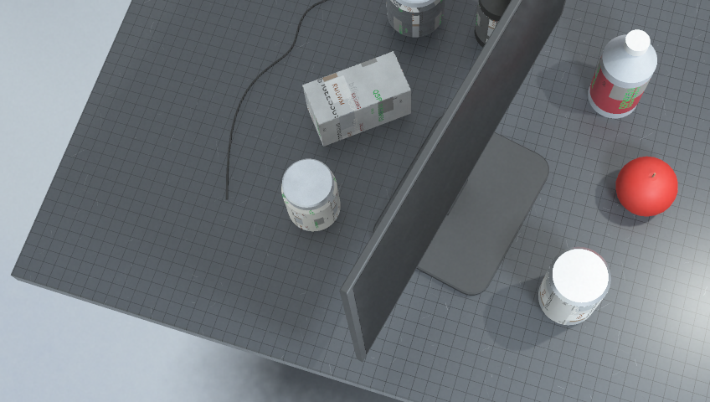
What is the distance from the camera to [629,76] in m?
1.277

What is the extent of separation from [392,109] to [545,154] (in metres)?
0.218

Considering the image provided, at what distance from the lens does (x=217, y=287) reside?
133.3 cm

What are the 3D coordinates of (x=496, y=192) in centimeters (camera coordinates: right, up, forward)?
(19.0, 1.2, 134.8)

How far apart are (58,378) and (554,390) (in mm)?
1150

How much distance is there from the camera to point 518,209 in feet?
4.389

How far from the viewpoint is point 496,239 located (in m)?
1.326

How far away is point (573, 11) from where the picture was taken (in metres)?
1.443

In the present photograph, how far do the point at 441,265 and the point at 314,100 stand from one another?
275mm

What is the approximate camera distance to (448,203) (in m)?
1.200

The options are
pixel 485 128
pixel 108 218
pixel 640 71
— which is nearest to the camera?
pixel 485 128

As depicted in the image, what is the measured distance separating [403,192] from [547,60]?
23.14 inches

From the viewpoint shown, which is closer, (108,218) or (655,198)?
(655,198)

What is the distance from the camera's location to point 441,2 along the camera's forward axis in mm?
1382

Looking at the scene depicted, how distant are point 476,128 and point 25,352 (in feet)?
4.253

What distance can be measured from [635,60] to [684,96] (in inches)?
6.58

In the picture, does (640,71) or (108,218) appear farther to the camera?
(108,218)

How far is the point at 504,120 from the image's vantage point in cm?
139.2

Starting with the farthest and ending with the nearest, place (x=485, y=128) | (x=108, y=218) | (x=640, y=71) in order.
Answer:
(x=108, y=218) → (x=640, y=71) → (x=485, y=128)

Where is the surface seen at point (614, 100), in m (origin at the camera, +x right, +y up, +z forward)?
(0.343, 0.133, 1.337)

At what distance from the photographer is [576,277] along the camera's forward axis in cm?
120.1

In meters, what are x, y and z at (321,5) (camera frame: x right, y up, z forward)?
(-0.048, 0.284, 1.466)
